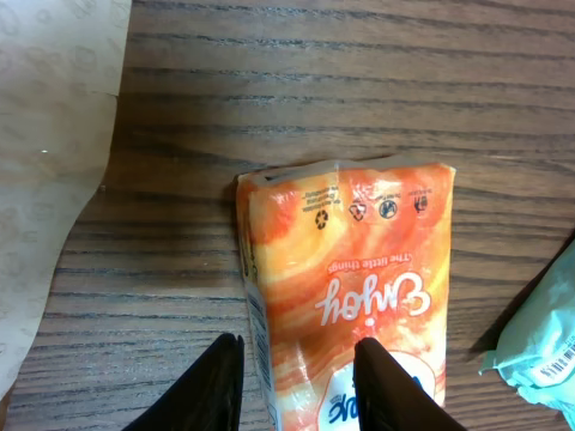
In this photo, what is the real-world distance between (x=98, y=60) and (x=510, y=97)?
12.0cm

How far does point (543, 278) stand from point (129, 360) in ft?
0.487

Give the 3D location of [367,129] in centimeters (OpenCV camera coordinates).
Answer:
(2.3, -2.5, 11.3)

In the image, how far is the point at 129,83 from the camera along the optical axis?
0.095 m

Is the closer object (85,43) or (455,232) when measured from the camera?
(85,43)

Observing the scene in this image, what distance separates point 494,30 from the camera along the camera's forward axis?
11.5 centimetres

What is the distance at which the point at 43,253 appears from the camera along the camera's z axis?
100mm

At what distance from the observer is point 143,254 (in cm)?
10.7

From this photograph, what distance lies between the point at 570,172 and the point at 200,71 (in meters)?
0.132

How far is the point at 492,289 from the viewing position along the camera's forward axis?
0.462 feet

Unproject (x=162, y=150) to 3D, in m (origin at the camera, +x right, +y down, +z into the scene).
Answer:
(-0.032, -0.017, 0.101)

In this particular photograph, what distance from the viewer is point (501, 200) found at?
5.17 inches

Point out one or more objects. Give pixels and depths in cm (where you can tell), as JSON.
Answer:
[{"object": "orange pack", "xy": [359, 258]}, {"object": "wooden table", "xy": [282, 108], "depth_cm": 10.5}]

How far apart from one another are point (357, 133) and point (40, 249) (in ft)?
0.294

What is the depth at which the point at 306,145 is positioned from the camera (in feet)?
0.360

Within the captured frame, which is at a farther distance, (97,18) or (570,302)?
(570,302)

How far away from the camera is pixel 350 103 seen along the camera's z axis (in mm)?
110

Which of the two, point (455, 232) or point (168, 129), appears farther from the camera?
point (455, 232)
